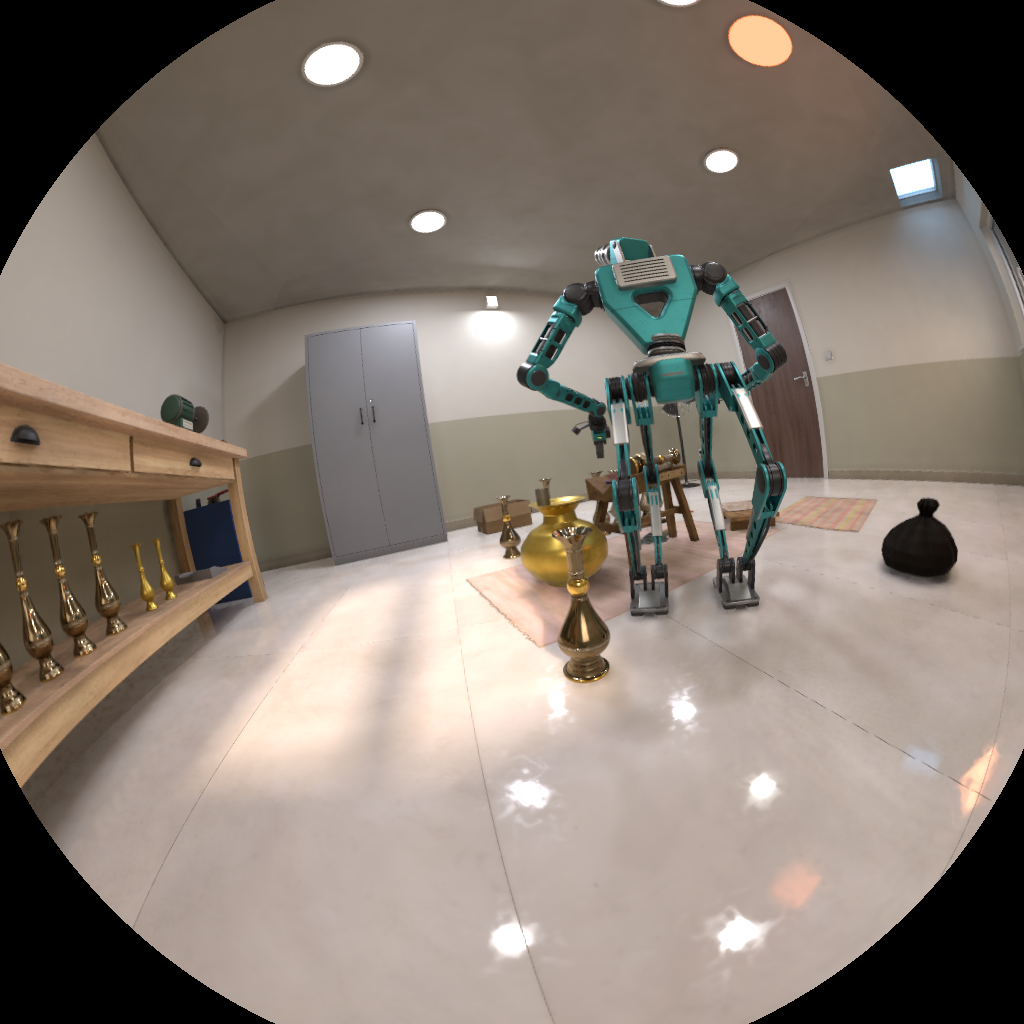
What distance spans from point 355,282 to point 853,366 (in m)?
4.604

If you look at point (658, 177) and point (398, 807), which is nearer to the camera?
point (398, 807)

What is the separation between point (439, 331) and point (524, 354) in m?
0.896

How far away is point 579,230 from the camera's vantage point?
2.104 metres

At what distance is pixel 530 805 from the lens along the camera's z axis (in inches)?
14.34

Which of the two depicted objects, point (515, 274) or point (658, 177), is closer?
point (658, 177)

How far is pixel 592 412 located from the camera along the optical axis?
3.820 ft

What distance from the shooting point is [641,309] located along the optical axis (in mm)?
814

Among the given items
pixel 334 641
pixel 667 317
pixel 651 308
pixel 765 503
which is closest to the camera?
pixel 765 503

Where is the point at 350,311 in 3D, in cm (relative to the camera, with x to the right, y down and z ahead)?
(-150.9, -187.3, 254.5)

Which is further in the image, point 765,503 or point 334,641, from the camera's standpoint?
point 334,641

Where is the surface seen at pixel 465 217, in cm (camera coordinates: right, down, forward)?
(-34.0, -215.0, 181.2)

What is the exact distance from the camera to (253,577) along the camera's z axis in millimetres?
1509

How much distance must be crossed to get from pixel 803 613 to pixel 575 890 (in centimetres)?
83.9

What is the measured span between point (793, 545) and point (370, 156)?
290.2cm

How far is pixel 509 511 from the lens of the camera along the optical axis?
103.73 inches

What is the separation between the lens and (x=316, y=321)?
2433 millimetres

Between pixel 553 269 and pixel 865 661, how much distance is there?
11.843 ft

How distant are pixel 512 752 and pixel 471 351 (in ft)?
10.600

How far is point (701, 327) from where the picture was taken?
10.788 feet

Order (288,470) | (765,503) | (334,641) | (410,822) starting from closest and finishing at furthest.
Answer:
(410,822), (765,503), (334,641), (288,470)

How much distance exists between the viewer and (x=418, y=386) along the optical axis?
94.98 inches

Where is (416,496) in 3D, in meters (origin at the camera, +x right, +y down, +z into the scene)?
(-0.712, -0.116, 2.466)
